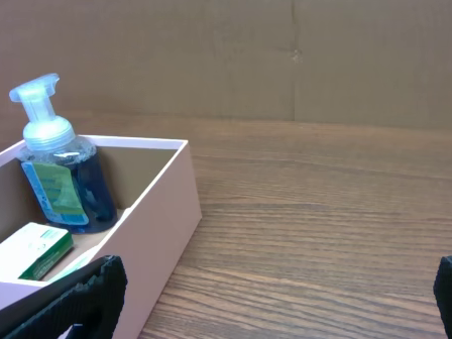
Question: Give me the depth of the bottle. Answer in centimetres.
Answer: 32.6 cm.

Question: what sideways move puts the gripper in line with the small box near (147, 167), in centimetres?
Answer: 14.6 cm left or so.

Question: How far must the jaws travel forward to reach the level of the small box near (147, 167), in centimetres?
Answer: It's 25.7 cm.

Question: left or right of the jaws: the bottle
Answer: Left, no doubt.

